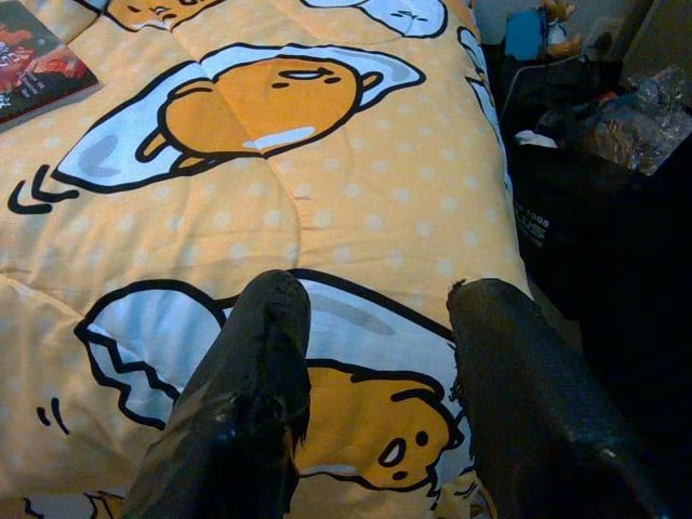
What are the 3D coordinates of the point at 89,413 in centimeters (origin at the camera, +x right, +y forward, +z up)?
(-16.0, 27.2, -9.8)

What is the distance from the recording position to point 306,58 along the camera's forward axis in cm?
36.3

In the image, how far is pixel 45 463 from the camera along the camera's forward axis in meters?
0.300

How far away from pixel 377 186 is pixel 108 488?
29.8cm

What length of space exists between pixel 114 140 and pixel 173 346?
148 millimetres

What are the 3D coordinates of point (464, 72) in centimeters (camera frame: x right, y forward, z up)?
(10.8, 40.6, 16.9)

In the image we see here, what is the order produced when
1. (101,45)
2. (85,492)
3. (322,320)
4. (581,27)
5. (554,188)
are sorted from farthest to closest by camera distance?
(581,27)
(554,188)
(101,45)
(85,492)
(322,320)

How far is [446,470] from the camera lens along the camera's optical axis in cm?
29.3

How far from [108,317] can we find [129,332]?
0.015 metres

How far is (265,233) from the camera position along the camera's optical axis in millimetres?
261

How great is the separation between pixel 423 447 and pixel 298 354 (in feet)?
0.754

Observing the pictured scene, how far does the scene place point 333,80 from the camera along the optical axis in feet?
1.134

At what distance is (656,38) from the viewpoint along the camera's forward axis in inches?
45.43

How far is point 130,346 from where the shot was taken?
0.260 meters

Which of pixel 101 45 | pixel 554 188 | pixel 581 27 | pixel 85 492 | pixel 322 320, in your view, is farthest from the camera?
pixel 581 27

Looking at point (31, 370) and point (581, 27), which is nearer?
point (31, 370)

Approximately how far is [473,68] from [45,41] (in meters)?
0.376

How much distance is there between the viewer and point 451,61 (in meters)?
0.403

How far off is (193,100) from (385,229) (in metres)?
0.177

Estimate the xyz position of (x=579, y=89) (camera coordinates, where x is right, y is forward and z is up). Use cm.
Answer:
(54.6, 103.6, 39.3)

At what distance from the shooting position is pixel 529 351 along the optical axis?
2.79 inches

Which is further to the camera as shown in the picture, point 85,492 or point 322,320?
point 85,492

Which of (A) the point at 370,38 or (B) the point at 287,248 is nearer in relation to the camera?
(B) the point at 287,248
